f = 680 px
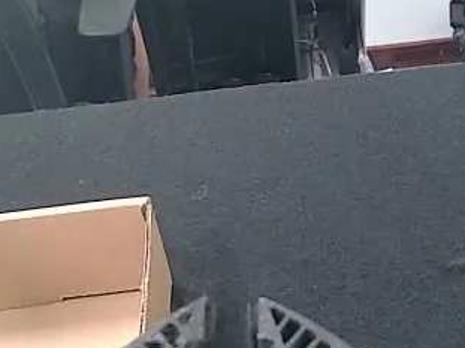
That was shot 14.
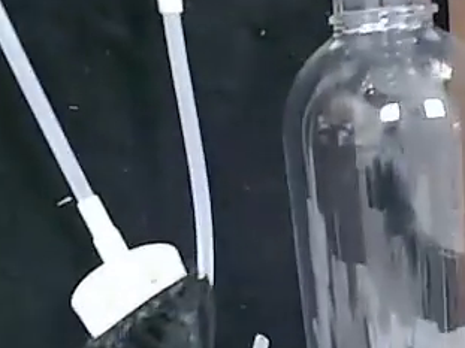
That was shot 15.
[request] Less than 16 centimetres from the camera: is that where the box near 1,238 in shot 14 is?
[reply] nope
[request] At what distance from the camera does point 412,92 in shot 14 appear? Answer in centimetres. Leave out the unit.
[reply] 35.9
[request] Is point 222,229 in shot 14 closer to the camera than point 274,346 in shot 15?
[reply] nope
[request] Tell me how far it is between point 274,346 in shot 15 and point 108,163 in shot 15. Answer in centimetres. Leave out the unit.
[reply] 6.0
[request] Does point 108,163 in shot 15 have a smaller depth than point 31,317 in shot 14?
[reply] yep
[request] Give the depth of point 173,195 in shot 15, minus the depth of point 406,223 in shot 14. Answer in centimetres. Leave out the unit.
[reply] -14.4
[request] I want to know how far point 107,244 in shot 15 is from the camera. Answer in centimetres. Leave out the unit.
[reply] 14.8
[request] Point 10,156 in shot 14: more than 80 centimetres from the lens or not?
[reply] nope
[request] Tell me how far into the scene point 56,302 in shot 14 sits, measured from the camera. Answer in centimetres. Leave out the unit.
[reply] 29.3
